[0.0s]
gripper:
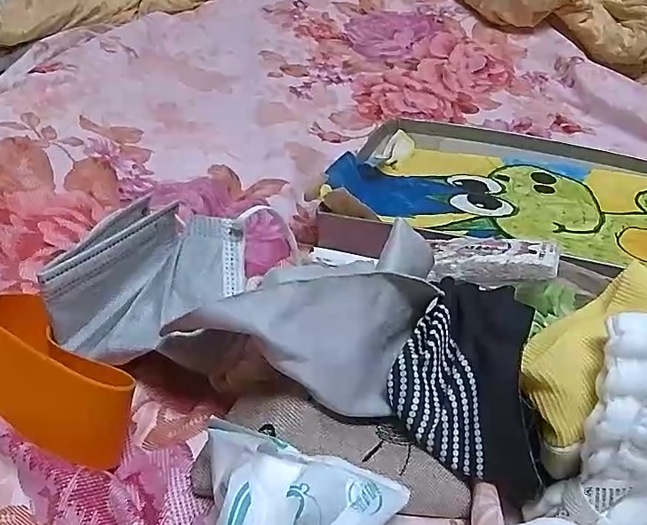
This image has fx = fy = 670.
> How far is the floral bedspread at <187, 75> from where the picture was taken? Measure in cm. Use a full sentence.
The range from the camera to the floral bedspread at <187, 75> is 75.9 cm.
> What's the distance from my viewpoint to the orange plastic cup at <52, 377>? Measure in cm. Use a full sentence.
The orange plastic cup at <52, 377> is at a depth of 24.5 cm.
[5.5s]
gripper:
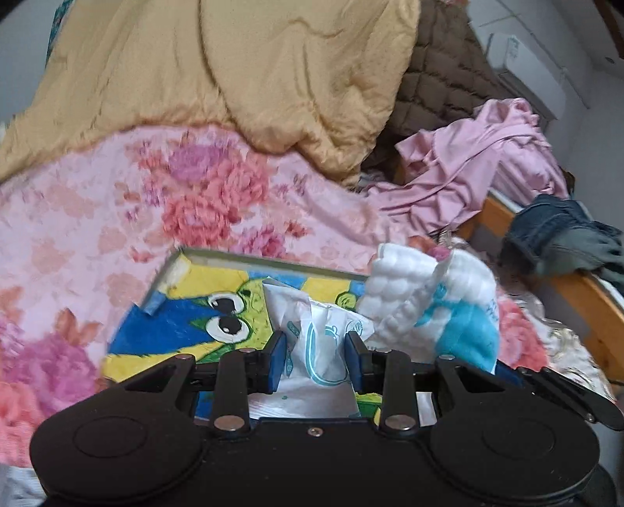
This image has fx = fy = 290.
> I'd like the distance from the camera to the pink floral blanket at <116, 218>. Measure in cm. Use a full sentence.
The pink floral blanket at <116, 218> appears at a camera distance of 42.0 cm.
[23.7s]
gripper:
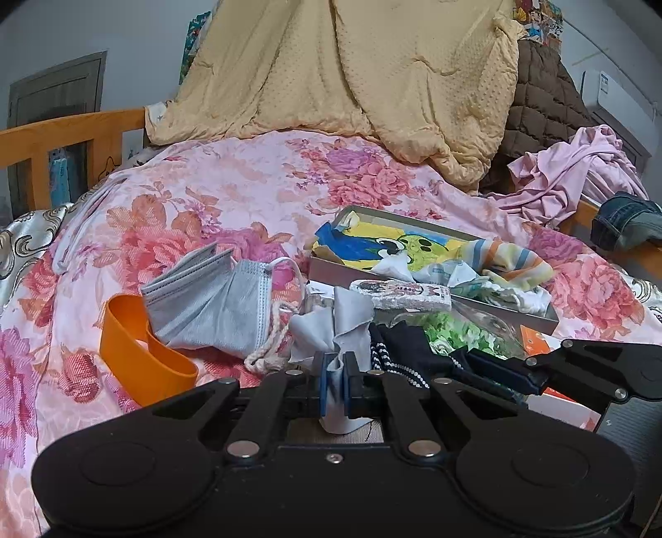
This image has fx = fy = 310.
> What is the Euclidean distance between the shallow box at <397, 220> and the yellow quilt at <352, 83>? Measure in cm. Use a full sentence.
The actual distance between the shallow box at <397, 220> and the yellow quilt at <352, 83> is close to 62.6 cm.
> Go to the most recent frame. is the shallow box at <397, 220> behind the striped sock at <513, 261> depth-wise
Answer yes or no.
Yes
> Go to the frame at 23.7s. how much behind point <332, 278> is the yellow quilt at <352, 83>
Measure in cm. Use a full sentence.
The yellow quilt at <352, 83> is farther from the camera than point <332, 278> by 49.2 cm.
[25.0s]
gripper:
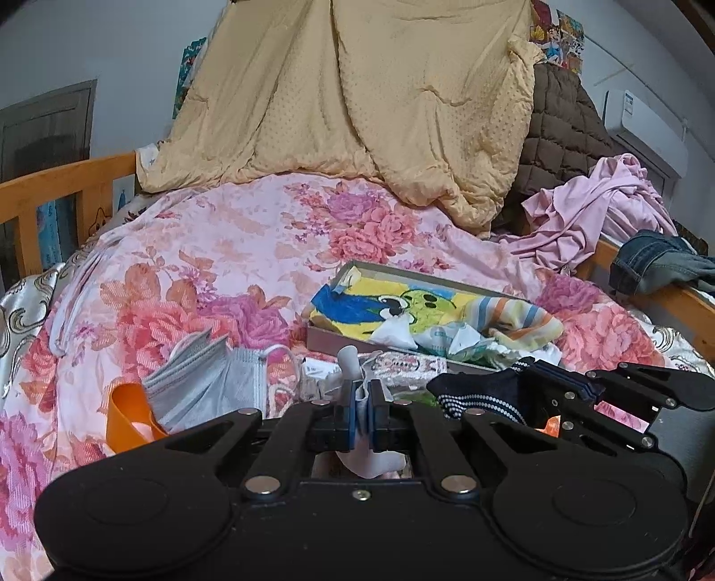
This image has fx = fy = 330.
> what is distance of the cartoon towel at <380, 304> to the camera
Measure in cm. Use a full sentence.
The cartoon towel at <380, 304> sits 55.1 cm from the camera.
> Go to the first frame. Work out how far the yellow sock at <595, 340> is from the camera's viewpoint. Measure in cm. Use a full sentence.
Measured from the camera, the yellow sock at <595, 340> is 24.7 cm away.
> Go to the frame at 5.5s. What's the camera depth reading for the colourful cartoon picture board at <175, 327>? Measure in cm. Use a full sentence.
The scene depth at the colourful cartoon picture board at <175, 327> is 33.0 cm.
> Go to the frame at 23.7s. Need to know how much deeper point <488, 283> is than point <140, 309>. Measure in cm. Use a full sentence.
Seen from the camera, point <488, 283> lies further off than point <140, 309> by about 19.0 cm.
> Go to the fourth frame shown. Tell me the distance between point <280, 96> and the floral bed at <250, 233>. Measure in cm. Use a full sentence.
The distance from point <280, 96> to the floral bed at <250, 233> is 54.4 cm.
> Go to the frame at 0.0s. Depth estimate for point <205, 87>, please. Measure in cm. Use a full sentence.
The range from the camera to point <205, 87> is 74.0 cm.
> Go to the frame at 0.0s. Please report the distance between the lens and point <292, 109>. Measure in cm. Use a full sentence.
From where the picture was taken, point <292, 109> is about 71.3 cm away.
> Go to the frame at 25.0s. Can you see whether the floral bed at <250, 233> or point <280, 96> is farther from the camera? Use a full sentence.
Checking the floral bed at <250, 233> against point <280, 96>, the farther from the camera turns out to be point <280, 96>.
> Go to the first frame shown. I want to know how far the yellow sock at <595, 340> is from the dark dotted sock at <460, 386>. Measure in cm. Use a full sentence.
The yellow sock at <595, 340> and the dark dotted sock at <460, 386> are 5.7 cm apart.
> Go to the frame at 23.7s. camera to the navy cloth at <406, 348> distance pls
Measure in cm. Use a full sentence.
The navy cloth at <406, 348> is at a depth of 20.2 cm.
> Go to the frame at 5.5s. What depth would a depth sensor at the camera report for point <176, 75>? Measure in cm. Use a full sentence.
In camera coordinates, point <176, 75> has a depth of 57.8 cm.
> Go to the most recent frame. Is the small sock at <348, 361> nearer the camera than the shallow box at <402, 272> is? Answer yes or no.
Yes
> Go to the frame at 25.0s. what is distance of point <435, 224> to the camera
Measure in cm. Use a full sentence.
In camera coordinates, point <435, 224> has a depth of 82.8 cm.
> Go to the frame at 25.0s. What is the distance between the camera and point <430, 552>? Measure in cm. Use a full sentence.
Along the camera's viewing axis, point <430, 552> is 4.3 cm out.
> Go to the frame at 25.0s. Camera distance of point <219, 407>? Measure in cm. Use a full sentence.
By my estimate, point <219, 407> is 22.7 cm from the camera.
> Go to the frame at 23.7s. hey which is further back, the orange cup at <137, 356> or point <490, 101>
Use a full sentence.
Seen from the camera, of the orange cup at <137, 356> and point <490, 101> the further one is point <490, 101>.
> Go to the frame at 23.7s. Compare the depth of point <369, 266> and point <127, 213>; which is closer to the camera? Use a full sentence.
Comparing how far point <369, 266> and point <127, 213> are from the camera, the nearer is point <127, 213>.
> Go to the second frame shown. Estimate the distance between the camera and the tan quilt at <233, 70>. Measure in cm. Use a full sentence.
The distance between the lens and the tan quilt at <233, 70> is 63.7 cm.
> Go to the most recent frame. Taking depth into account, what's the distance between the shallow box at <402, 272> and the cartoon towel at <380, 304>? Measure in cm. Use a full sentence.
The real-world distance between the shallow box at <402, 272> and the cartoon towel at <380, 304> is approximately 10.1 cm.
